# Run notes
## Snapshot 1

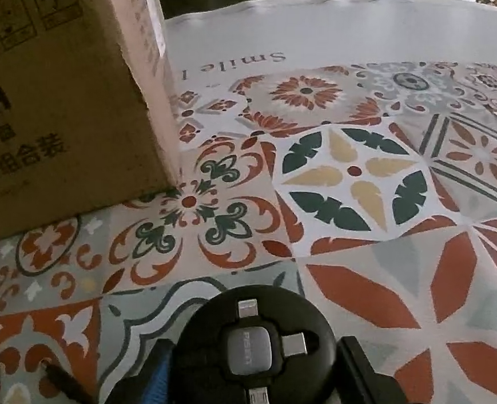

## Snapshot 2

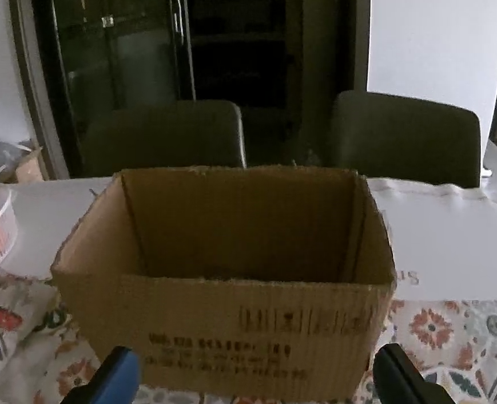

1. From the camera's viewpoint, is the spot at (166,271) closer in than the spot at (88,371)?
Nope.
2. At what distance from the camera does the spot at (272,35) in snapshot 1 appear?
36.5 cm.
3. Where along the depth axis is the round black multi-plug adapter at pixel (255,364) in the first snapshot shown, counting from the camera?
9.3 cm.
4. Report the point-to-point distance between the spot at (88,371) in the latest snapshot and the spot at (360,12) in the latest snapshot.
134.4 cm.
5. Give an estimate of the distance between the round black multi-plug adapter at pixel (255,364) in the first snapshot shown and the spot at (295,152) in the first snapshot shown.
13.6 cm.
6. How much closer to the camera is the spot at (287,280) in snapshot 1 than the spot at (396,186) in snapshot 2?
44.2 cm.
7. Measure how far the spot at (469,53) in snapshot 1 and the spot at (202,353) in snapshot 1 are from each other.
39.2 cm.
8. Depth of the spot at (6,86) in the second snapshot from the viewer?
142.5 cm.
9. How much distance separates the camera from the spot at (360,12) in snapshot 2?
113.4 cm.
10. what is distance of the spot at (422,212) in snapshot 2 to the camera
51.4 cm.
